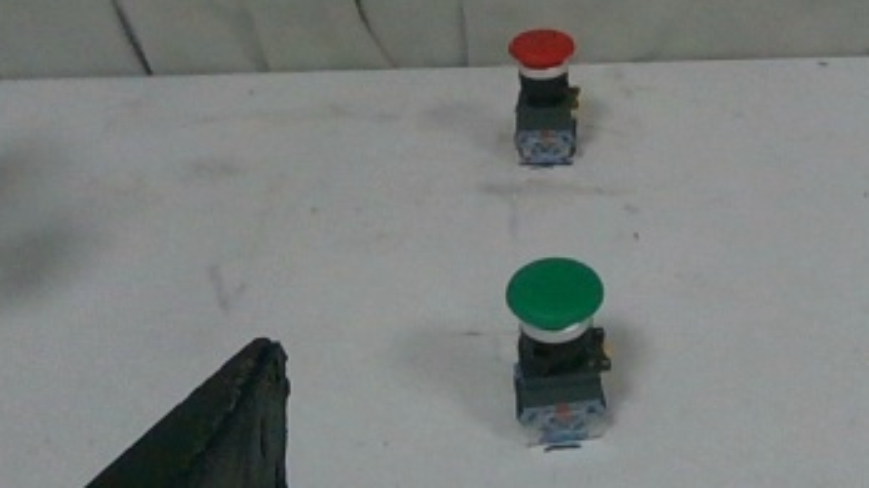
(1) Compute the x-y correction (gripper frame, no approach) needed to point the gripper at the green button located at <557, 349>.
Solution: 16 mm left, 204 mm down
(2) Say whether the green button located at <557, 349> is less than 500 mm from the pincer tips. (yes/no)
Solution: Yes
